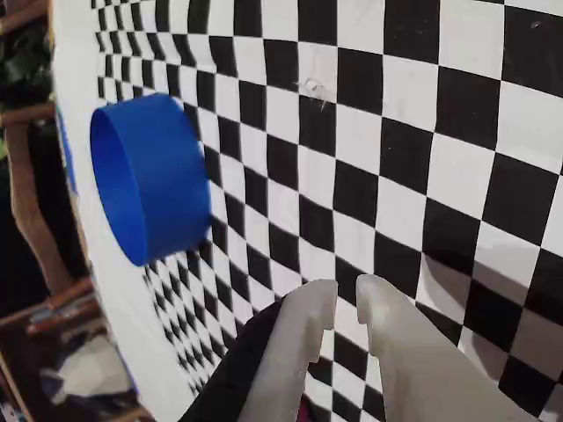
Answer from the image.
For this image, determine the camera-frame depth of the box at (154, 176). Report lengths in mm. 232
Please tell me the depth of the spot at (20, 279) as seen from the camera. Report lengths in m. 1.047
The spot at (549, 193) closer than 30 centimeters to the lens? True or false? True
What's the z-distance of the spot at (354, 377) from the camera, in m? 0.208
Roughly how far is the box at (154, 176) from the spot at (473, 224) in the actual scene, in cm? 16.2
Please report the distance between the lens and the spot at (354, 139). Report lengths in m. 0.159
